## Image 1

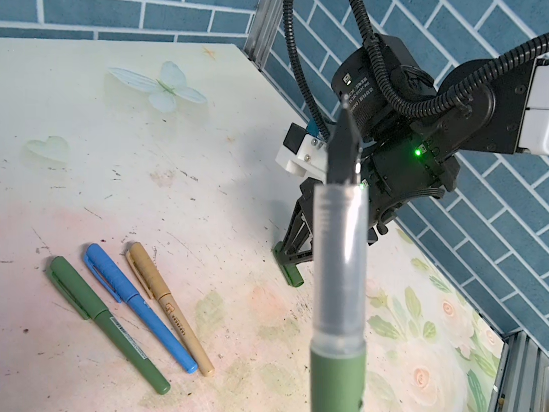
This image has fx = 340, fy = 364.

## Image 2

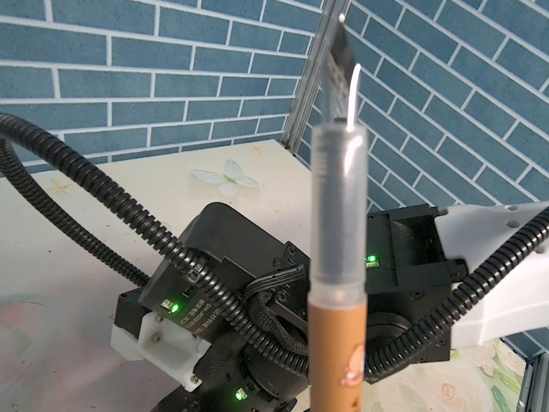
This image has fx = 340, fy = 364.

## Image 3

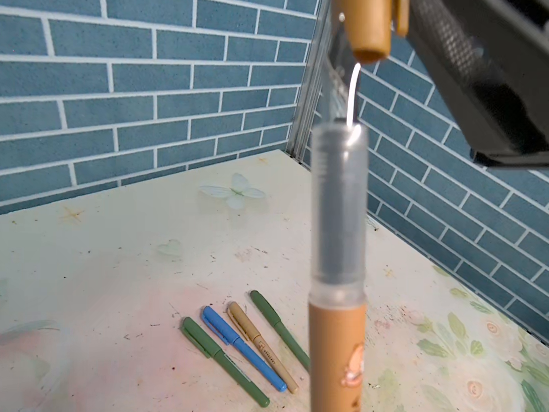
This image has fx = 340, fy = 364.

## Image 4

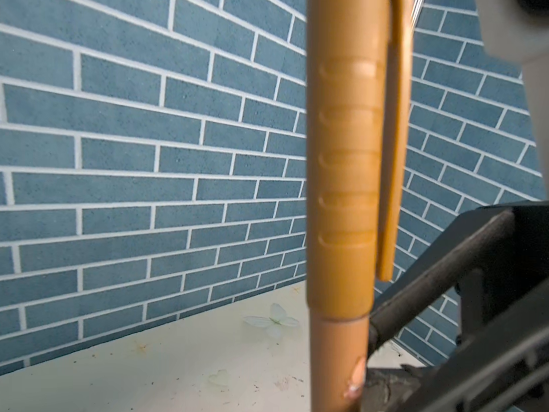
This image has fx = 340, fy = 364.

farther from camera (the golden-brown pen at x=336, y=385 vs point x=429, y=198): point x=429, y=198
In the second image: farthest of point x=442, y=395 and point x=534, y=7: point x=534, y=7
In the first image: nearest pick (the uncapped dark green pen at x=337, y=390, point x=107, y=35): uncapped dark green pen at x=337, y=390
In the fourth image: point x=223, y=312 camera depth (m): 0.662
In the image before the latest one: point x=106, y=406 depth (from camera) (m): 0.325
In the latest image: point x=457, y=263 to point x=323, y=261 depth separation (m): 0.035
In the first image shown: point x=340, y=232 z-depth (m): 0.062
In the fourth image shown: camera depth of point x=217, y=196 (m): 0.588
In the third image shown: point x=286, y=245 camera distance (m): 0.559
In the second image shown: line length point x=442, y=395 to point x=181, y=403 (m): 0.379
